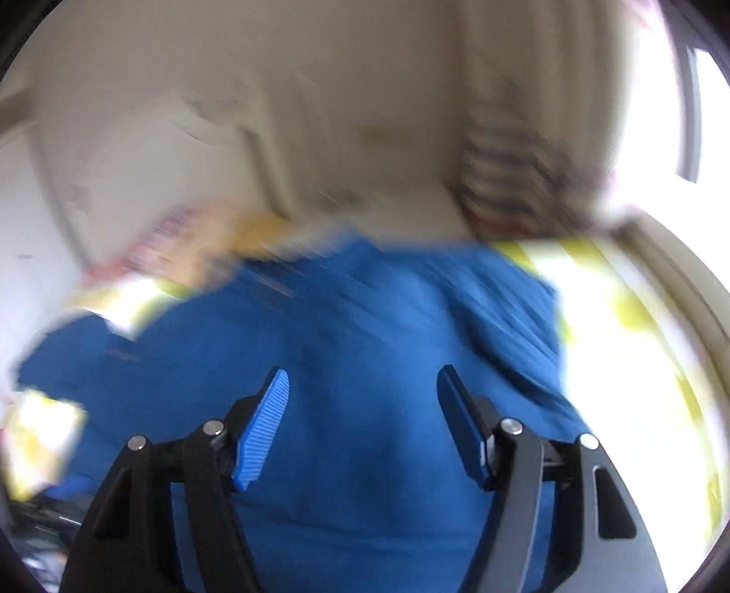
How far is it from point (565, 387) over to the jacket at (364, 365)? Answer in a sentence.
The distance is about 17 cm.
How far away from the viewer does point (357, 435) sit? Tell me briefly.
Roughly 17 cm.
distance camera point (551, 177)
Tell me briefly.
41 cm or so.
Tell me which of point (377, 167) and the jacket at (364, 365) is more distant from the lens. Answer in a sentence.
The farther one is point (377, 167).
